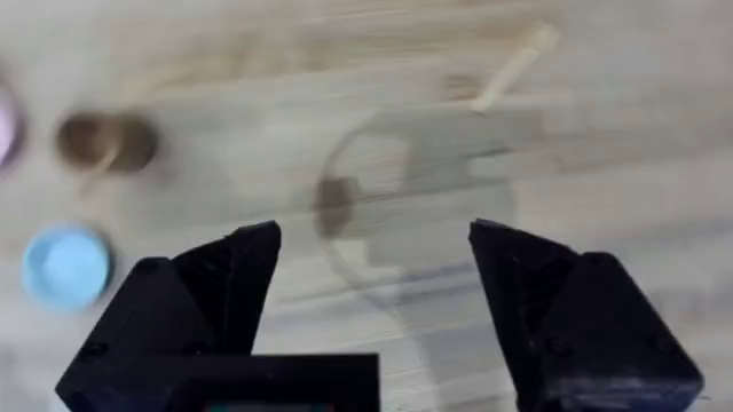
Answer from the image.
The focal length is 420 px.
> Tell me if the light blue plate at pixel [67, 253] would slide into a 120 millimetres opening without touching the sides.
Yes.
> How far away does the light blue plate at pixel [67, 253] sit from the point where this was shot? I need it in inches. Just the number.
16.2
